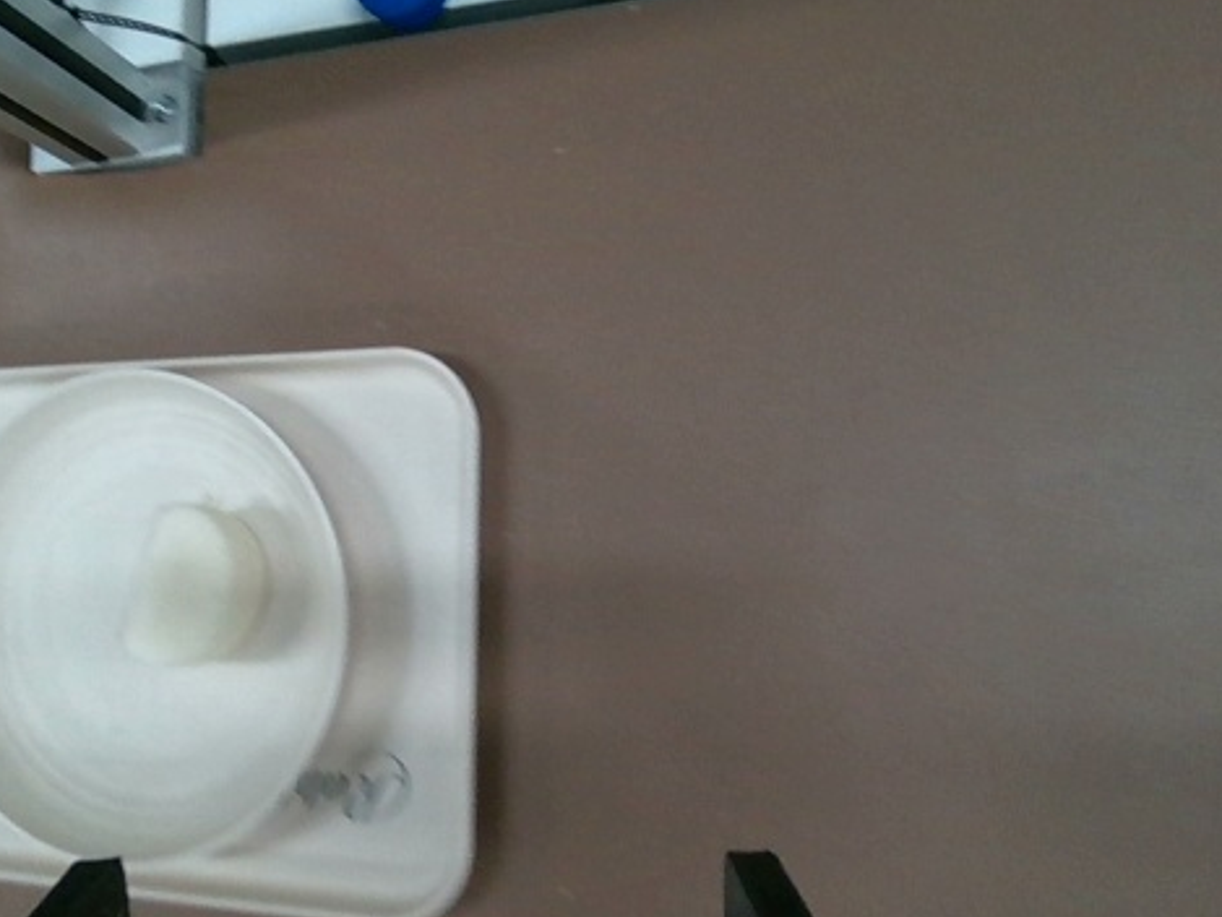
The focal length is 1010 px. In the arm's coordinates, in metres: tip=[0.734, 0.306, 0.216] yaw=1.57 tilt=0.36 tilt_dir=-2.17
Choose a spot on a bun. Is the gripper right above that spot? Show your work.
Bun: at (194, 587)
Where the gripper would land: (636, 712)
Gap right in the picture ≈ -0.174 m
Gap up in the picture ≈ 0.048 m
Picture right, in the arm's axes = (cos(yaw), sin(yaw)) = (cos(1.57), sin(1.57)) = (0.001, 1.000)
Picture up, in the arm's axes = (-sin(yaw), cos(yaw)) = (-1.000, 0.001)
Move = gap right * picture right + gap up * picture up = -0.174 * (0.001, 1.000) + 0.048 * (-1.000, 0.001) = (-0.048, -0.174) m
New position = tip + move = (0.734, 0.306) + (-0.048, -0.174) = (0.686, 0.132) m
Length of the move = sqrt((-0.048)^2 + (-0.174)^2) = 0.180 m
Lined up (within 0.02 m)? 0.180 >= 0.02, so no
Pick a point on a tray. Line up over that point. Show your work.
Tray: at (428, 631)
Where the gripper would land: (636, 712)
Gap right in the picture ≈ -0.078 m
Gap up in the picture ≈ 0.030 m
Picture right, in the arm's axes = (cos(yaw), sin(yaw)) = (cos(1.57), sin(1.57)) = (0.001, 1.000)
Picture up, in the arm's axes = (-sin(yaw), cos(yaw)) = (-1.000, 0.001)
Move = gap right * picture right + gap up * picture up = -0.078 * (0.001, 1.000) + 0.030 * (-1.000, 0.001) = (-0.030, -0.078) m
New position = tip + move = (0.734, 0.306) + (-0.030, -0.078) = (0.704, 0.228) m
Length of the move = sqrt((-0.030)^2 + (-0.078)^2) = 0.084 m
Lined up before moving (within 0.02 m)? 0.084 >= 0.02, so no
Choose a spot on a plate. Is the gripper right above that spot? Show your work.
Plate: at (35, 660)
Where the gripper would land: (636, 712)
Gap right in the picture ≈ -0.260 m
Gap up in the picture ≈ 0.018 m
Picture right, in the arm's axes = (cos(yaw), sin(yaw)) = (cos(1.57), sin(1.57)) = (0.001, 1.000)
Picture up, in the arm's axes = (-sin(yaw), cos(yaw)) = (-1.000, 0.001)
Move = gap right * picture right + gap up * picture up = -0.260 * (0.001, 1.000) + 0.018 * (-1.000, 0.001) = (-0.018, -0.260) m
New position = tip + move = (0.734, 0.306) + (-0.018, -0.260) = (0.716, 0.046) m
Length of the move = sqrt((-0.018)^2 + (-0.260)^2) = 0.261 m
Lined up (within 0.02 m)? 0.261 >= 0.02, so no
